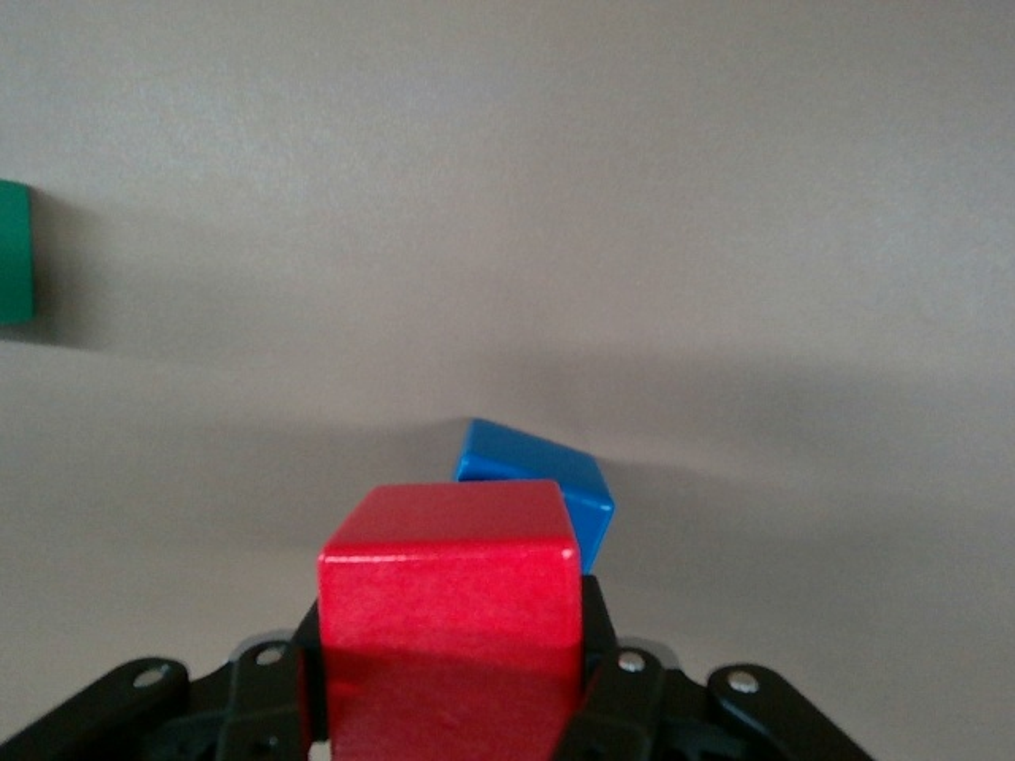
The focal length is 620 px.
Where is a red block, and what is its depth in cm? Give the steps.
Pixel: (452, 579)
Endpoints: (321, 625), (580, 619)
Span in pixels = √((580 - 321)² + (625 - 619)²) = 259 px
Actual span ≈ 5.1 cm
Distance = focal length · actual span / span in pixels = 620 · 5.1 / 259 = 12.2 cm
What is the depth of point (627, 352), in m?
0.22
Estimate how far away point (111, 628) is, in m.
0.24
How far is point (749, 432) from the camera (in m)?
0.23
